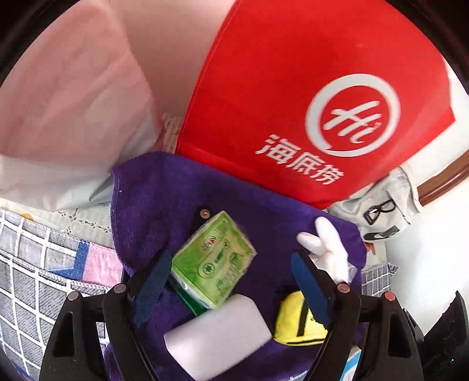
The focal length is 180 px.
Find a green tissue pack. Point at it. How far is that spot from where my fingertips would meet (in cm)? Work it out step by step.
Where the fingertips would meet: pixel (231, 250), depth ≈ 13.1 cm
Green tissue pack: pixel (212, 259), depth ≈ 14.1 cm
Forward = object depth - fingertip depth = 14.1 - 13.1 = 1.0 cm
Right of the fingertips ≈ -1.5 cm
Down from the fingertips ≈ 1.0 cm
Distance = sqrt(forward^2 + right^2 + down^2) = sqrt(1.0^2 + (-1.5)^2 + 1.0^2) = 2.1 cm
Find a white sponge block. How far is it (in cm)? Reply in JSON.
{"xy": [218, 337], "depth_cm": 10.9}
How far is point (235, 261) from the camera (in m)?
0.151
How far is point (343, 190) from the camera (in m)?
0.193
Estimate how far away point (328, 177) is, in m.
0.170
